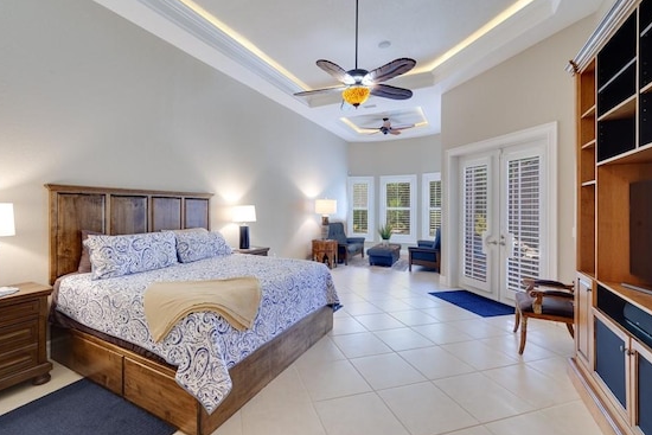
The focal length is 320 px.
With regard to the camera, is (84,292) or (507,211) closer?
(84,292)

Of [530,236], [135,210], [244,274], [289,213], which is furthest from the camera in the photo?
[289,213]

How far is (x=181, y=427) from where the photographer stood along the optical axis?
6.14ft

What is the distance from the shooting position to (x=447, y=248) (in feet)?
17.6

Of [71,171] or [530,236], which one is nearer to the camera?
[71,171]

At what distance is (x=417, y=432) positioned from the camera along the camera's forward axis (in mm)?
1955

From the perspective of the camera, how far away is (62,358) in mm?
2557

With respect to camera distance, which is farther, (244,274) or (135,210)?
(135,210)

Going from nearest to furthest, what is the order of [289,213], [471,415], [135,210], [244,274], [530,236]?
[471,415], [244,274], [135,210], [530,236], [289,213]

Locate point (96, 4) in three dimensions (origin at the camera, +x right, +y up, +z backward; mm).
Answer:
(-2249, 2089, -2875)

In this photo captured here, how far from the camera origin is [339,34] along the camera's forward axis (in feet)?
12.5

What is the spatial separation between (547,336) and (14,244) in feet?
16.5

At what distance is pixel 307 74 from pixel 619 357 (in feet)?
15.4

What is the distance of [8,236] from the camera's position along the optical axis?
91.5 inches

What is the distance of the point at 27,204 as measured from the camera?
2.51 meters

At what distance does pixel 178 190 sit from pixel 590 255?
4189 mm

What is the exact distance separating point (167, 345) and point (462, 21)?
4.32 metres

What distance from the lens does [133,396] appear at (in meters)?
2.09

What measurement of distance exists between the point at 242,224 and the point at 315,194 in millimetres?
2595

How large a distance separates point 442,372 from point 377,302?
1.85 metres

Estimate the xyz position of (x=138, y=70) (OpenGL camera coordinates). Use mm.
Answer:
(-2076, 1622, -3294)

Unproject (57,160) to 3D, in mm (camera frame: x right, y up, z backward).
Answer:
(-2421, 514, -2677)

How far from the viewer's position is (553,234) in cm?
372
